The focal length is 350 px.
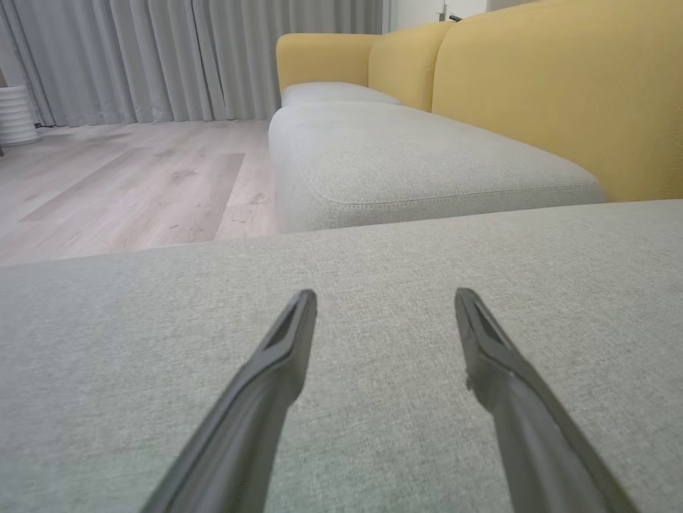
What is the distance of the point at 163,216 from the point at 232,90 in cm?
231.8

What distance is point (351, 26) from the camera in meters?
3.112

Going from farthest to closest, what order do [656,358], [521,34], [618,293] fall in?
1. [521,34]
2. [618,293]
3. [656,358]

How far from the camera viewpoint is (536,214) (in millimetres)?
342

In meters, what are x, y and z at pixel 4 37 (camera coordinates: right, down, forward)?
(-2.511, -1.633, 2.763)

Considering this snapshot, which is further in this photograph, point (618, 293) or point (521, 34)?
point (521, 34)

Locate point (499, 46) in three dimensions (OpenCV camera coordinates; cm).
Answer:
(44.7, -59.7, 95.3)

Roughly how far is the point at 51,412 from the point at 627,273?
32.1cm

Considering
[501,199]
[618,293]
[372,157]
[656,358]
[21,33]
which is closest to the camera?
[656,358]

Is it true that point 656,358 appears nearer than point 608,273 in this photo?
Yes

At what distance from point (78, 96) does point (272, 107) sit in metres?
1.551

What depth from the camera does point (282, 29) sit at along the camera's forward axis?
3059 mm

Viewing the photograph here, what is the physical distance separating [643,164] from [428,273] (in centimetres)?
60.5

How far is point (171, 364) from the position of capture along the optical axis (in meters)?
0.169

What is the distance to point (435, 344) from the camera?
0.541ft

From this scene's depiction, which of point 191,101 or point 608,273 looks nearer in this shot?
point 608,273

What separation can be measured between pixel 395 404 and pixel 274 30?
3.564 metres

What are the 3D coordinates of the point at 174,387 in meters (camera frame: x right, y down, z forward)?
(-0.072, 0.057, 0.156)

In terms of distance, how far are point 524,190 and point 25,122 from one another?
10.441 ft

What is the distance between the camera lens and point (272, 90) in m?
3.264

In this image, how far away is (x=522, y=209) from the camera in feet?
1.765

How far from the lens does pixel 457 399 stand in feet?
0.450

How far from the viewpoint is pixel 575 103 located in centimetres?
68.9
